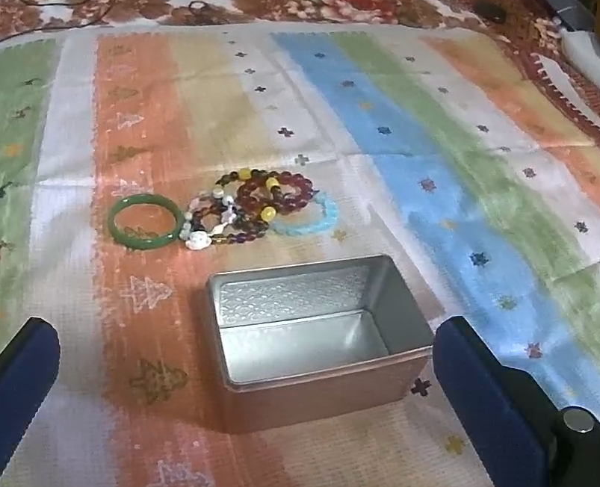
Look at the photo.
[request] Judging from the image, how far is the surface at (x=291, y=202) from the surface at (x=285, y=26)?
[reply] 513 mm
[request] So how far away from us is the surface at (x=291, y=202) in this picture?
[reply] 467 mm
[request] depth of the surface at (x=459, y=273)
[reply] 438 mm
[request] Roughly how far is the surface at (x=143, y=249) from the surface at (x=459, y=273) in the actual scene?
[reply] 303 mm
[request] Could you check if the surface at (x=74, y=198) is closer to the camera than 300 mm? Reply YES or NO.
[reply] NO
[request] What is the Euclidean distance between the surface at (x=74, y=198) and the surface at (x=249, y=461)?
[reply] 307 mm
[request] How far is the surface at (x=285, y=26) from me, looking through this camera?
[reply] 816 mm
